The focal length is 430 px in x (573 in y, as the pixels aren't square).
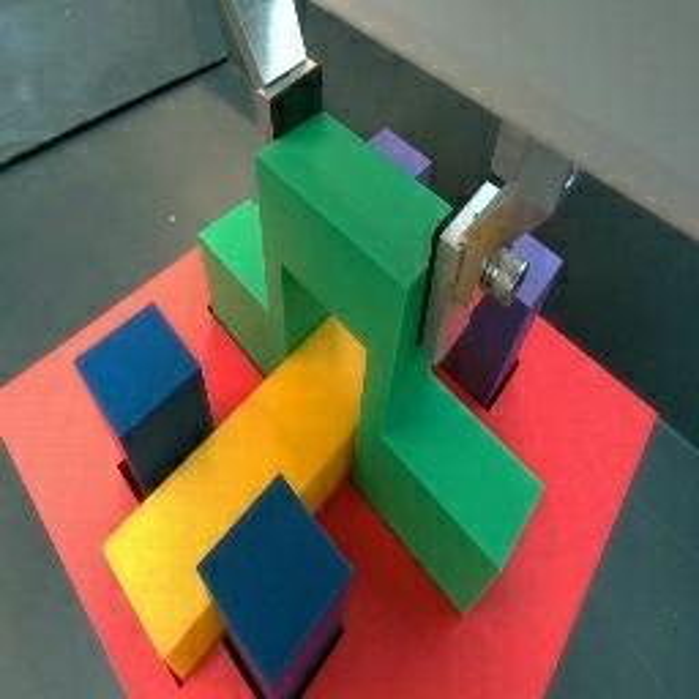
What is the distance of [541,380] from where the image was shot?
218mm

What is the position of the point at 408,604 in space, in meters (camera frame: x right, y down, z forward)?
(0.026, 0.074, 0.163)

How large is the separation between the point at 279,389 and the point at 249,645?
0.079 metres

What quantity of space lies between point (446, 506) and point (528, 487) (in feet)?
0.094

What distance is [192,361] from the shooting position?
0.142 m

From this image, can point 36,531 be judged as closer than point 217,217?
Yes

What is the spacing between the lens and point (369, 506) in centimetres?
18.1

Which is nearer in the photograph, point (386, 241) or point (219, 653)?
point (386, 241)

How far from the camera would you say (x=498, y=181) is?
29.9 cm

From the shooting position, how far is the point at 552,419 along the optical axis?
0.207 meters

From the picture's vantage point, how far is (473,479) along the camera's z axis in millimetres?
139

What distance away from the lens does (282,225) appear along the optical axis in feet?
0.436

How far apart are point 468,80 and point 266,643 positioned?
102 millimetres

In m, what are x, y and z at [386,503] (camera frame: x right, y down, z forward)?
(0.017, 0.045, 0.165)

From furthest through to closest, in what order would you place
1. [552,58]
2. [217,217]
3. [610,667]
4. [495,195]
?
[217,217]
[610,667]
[495,195]
[552,58]

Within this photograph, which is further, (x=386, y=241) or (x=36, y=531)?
(x=36, y=531)

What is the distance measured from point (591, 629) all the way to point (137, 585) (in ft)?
0.703

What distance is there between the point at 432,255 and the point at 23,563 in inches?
9.03

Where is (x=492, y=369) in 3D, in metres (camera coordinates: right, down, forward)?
(0.068, 0.007, 0.193)

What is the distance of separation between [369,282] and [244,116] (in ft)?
1.122

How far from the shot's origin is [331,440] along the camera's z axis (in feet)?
0.532

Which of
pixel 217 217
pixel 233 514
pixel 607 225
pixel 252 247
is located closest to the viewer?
pixel 233 514

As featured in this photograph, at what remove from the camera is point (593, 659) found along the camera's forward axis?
0.209 meters
